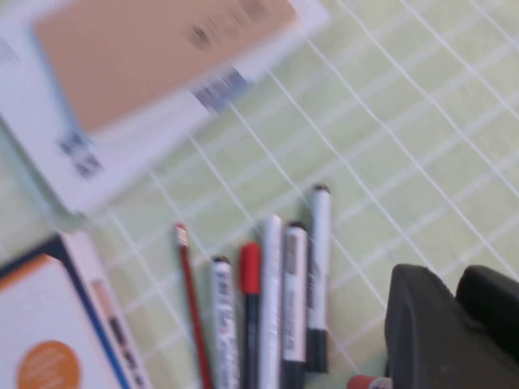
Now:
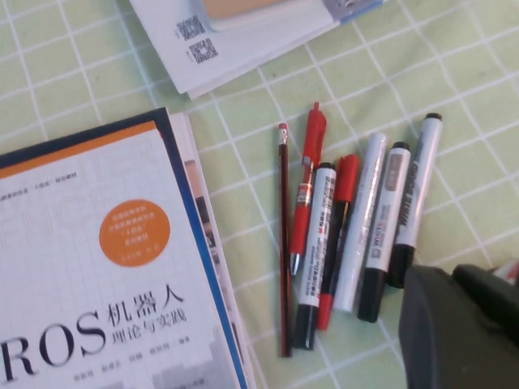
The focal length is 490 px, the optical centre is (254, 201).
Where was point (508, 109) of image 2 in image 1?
[392, 164]
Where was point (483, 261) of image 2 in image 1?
hidden
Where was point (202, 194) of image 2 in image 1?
[114, 313]
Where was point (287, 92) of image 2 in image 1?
[181, 189]
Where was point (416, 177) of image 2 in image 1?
[314, 255]
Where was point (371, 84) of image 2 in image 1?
[260, 165]
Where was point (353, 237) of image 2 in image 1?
[266, 331]
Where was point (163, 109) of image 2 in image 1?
[57, 234]
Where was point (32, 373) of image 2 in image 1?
out of view
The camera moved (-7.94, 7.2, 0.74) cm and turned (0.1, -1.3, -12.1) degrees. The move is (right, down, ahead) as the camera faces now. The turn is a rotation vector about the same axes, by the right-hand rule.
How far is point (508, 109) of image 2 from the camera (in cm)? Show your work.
Match in image 1: (392, 164)
Lens distortion: small
Corrected for the turn = (392, 164) rotated by (-0.1, 1.3, 12.1) degrees = (409, 196)
Disparity in x = 409 - 508 = -99 px
Pixels from centre = 409 - 254 = 155 px
Depth = (focal length × move right - pixels from centre × move ahead) / disparity = (490 × (-7.94) - 155 × 0.74) / (-99) = (-3890.6 - 114.7) / (-99) = -4005.3 / (-99) = 40.5 cm
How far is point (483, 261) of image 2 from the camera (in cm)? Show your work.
Match in image 1: hidden, so can't triangulate
Estimated depth ≈ 37.2 cm
